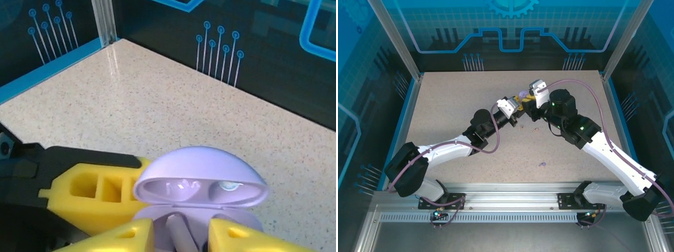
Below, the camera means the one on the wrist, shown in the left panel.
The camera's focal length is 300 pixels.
Tell me how far the end effector's fingertips are from the pale pinkish-beige earbud seen at column 180, row 244. Use cm.
0.6
